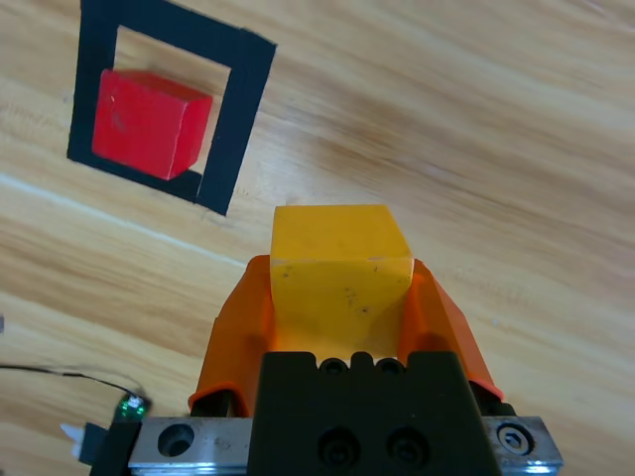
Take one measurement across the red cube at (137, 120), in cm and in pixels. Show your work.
True size ≈ 5.3 cm
Edge pixels: (97, 109), (202, 139)
Size in the image = √((202 - 97)² + (139 - 109)²) = 109 px
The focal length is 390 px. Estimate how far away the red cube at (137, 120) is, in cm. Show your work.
Distance = focal length · true size / size in the image = 390 · 5.3 / 109 = 19.0 cm
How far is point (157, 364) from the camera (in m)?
0.296
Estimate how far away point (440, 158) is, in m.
0.217
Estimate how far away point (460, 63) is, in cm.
19.7
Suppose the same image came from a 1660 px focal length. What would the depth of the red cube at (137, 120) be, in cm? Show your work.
Distance = focal length · true size / size in the image = 1660 · 5.3 / 109 = 80.7 cm
